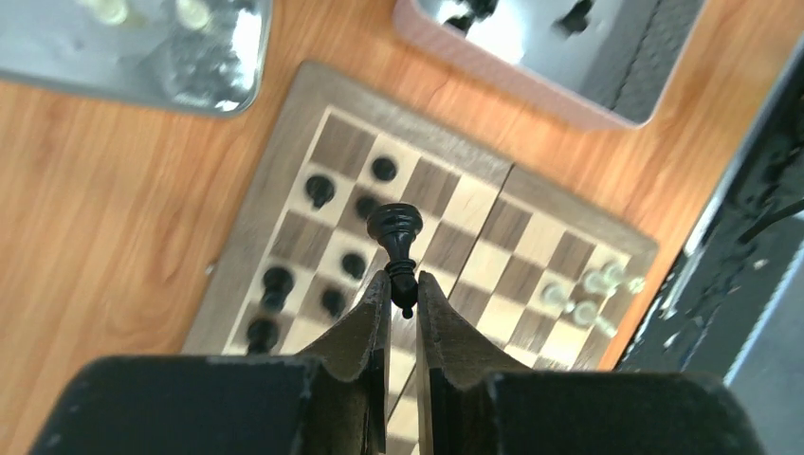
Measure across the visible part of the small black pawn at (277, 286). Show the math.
Physical span ≈ 2.7 cm
Edges: (275, 312), (279, 267)
Span in pixels = sqrt((279 - 275)^2 + (312 - 267)^2) = 45 px
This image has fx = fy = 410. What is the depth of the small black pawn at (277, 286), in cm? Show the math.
Depth = focal length * physical span / span in pixels = 410 * 2.7 / 45 = 24.6 cm
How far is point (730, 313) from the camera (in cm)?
37.2
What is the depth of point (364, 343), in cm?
8.3
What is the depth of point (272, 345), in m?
0.25
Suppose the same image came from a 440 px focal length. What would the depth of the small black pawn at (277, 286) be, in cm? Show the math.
Depth = focal length * physical span / span in pixels = 440 * 2.7 / 45 = 26.4 cm
